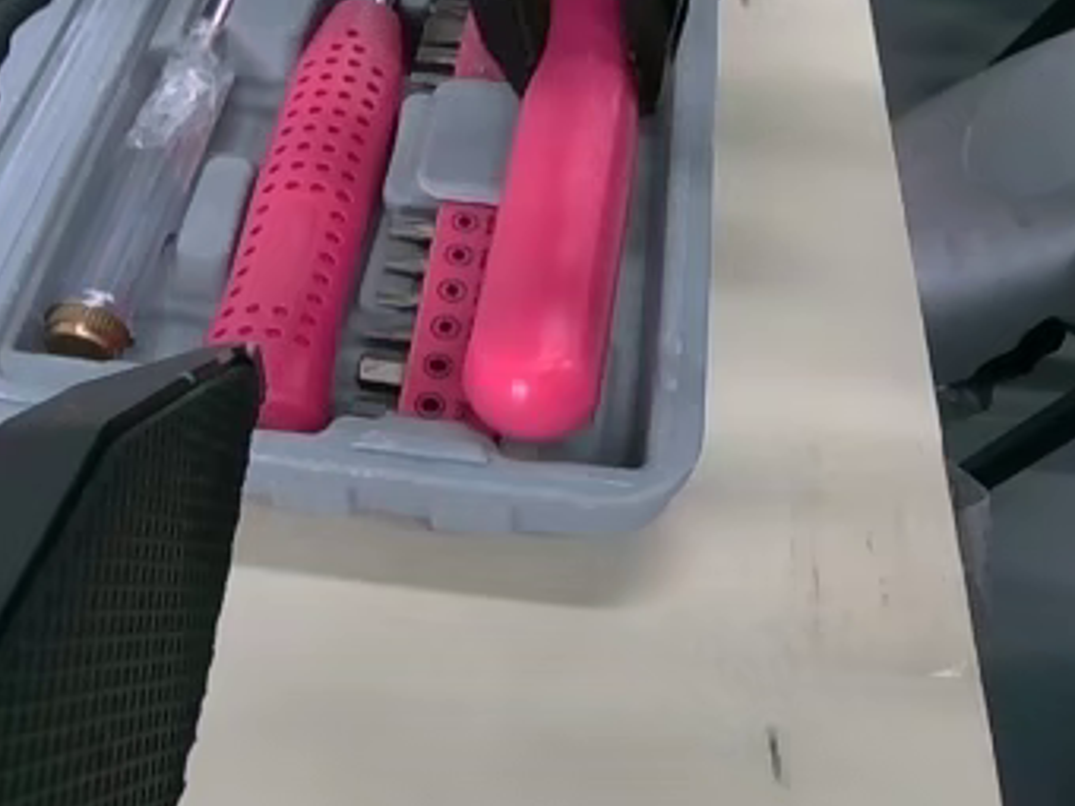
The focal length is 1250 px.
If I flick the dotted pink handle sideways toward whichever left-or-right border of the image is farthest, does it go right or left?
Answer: right
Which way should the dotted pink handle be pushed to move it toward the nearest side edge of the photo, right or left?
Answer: left
